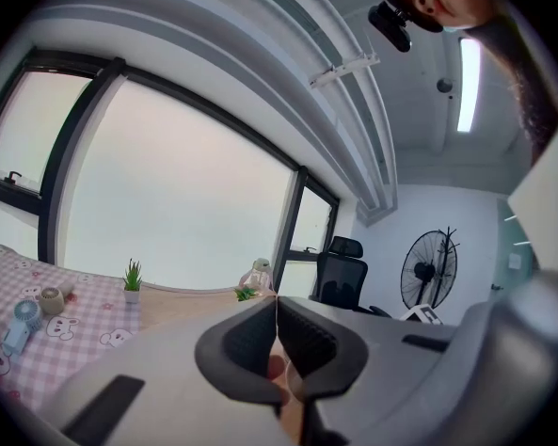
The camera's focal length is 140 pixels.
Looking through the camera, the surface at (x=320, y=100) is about 0.80 metres away.
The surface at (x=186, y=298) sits 0.44 metres from the camera.
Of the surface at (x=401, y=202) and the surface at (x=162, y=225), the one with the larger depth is the surface at (x=401, y=202).
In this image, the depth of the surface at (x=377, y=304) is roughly 2.06 metres.
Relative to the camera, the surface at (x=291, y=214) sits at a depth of 1.34 metres.
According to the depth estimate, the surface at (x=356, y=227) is 2.01 metres from the camera.
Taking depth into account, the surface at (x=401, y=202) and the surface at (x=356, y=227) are 1.22 metres apart.
